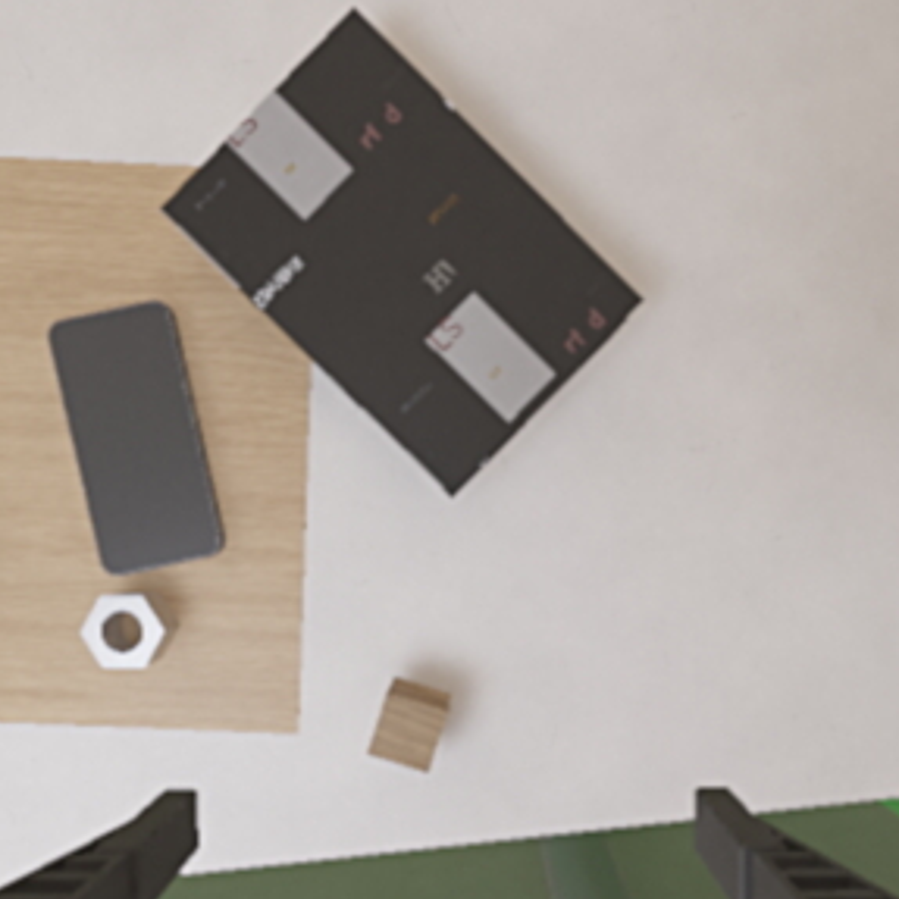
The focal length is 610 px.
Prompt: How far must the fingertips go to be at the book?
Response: 11.1 in

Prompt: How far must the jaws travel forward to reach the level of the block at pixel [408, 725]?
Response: 7.9 in

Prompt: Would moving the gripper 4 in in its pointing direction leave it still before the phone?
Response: Yep

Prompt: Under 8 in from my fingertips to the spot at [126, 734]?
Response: Nope

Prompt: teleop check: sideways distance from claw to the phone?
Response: 7.2 in to the left

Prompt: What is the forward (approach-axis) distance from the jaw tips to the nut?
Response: 8.8 in

